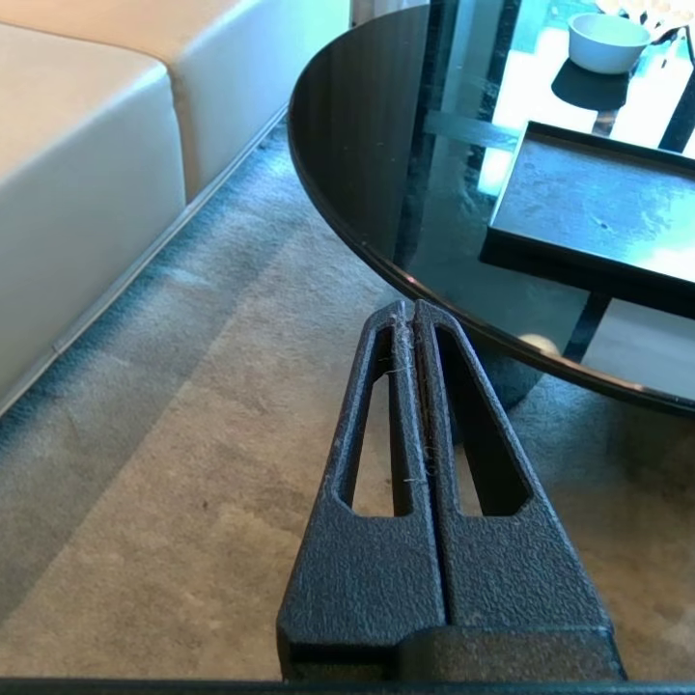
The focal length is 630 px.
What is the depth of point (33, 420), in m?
0.97
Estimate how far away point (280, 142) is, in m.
1.59
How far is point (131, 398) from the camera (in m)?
1.02
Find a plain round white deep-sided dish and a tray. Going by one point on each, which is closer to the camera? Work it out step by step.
Plain round white deep-sided dish: pixel (610, 40), depth ≈ 96.4 cm
Tray: pixel (691, 237), depth ≈ 64.1 cm
Comparison: 64.1 < 96.4
Closer to the camera: tray
